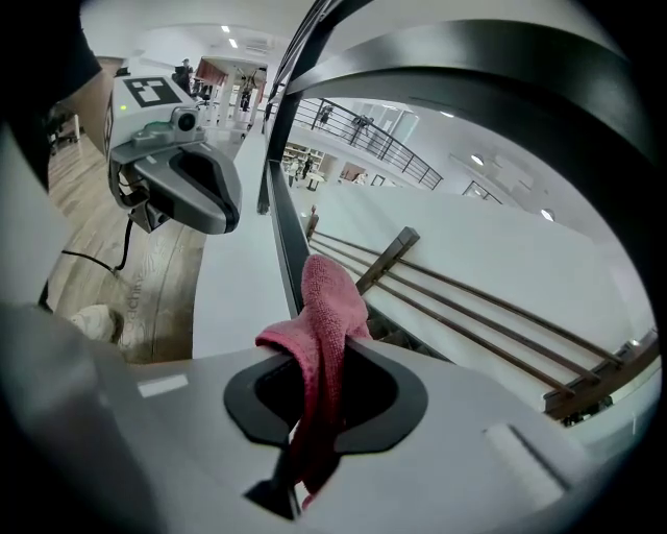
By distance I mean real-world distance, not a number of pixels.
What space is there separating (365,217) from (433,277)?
1161mm

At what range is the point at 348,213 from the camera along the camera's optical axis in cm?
235.8

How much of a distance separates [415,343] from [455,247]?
0.863 m

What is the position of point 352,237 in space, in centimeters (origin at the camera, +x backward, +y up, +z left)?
(-226.0, 35.4, -30.0)

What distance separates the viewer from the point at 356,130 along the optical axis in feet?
11.830

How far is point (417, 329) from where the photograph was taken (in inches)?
51.01

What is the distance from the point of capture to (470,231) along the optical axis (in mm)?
926

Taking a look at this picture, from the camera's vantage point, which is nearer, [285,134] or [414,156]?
[285,134]

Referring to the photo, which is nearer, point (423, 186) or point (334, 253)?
point (334, 253)

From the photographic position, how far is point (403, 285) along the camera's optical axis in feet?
4.897

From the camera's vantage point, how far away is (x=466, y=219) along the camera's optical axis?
0.947 m

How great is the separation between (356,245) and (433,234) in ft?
3.530

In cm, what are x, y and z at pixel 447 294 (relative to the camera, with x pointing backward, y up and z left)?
(-109.1, -26.9, -93.5)

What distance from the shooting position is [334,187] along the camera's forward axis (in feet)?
9.115

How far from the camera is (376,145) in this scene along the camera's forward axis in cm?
407.3

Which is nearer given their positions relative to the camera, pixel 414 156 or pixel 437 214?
pixel 437 214

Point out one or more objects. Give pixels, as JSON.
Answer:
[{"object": "dark bar", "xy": [276, 219]}, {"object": "cloth", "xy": [327, 312]}]

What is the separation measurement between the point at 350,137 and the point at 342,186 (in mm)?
2605
